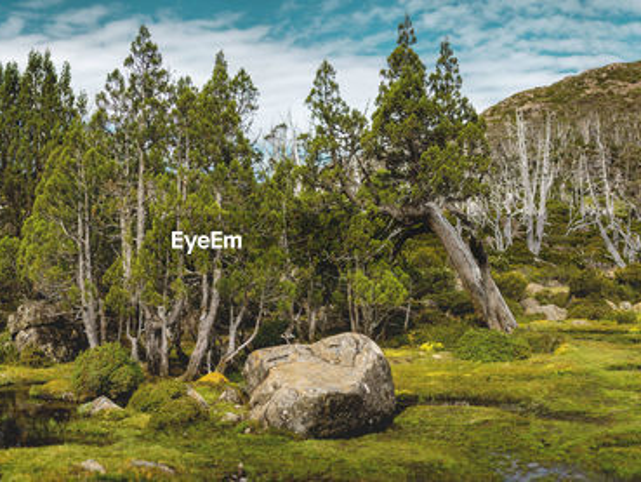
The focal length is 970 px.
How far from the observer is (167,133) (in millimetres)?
35547

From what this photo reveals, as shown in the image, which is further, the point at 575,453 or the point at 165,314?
the point at 165,314

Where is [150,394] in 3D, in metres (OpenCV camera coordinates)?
(-4.33, 4.04, 26.65)

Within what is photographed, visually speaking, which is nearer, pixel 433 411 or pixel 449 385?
pixel 433 411

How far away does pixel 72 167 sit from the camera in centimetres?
3650

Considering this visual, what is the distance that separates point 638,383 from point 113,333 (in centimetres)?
2156

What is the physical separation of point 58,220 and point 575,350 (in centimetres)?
2021

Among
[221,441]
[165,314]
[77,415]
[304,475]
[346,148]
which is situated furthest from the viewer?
[346,148]

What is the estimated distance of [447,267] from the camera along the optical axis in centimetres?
5577

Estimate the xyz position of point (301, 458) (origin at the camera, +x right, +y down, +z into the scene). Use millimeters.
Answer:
(-314, 4458, 20178)

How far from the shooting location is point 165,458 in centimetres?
1991

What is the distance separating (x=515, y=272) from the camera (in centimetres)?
6160

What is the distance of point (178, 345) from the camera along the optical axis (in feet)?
118

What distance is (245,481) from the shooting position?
18.5m

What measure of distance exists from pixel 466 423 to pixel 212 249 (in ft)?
43.2

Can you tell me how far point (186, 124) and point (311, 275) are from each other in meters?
7.84

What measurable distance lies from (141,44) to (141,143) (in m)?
3.81

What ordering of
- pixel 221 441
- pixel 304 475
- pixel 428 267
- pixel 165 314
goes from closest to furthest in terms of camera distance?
1. pixel 304 475
2. pixel 221 441
3. pixel 165 314
4. pixel 428 267

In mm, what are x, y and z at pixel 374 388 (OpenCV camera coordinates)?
(1412, 3689, 24235)

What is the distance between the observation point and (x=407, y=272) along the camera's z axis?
45.7 m

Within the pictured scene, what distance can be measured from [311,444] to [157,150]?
55.4ft

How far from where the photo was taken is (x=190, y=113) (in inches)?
1398

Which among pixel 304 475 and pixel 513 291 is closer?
pixel 304 475
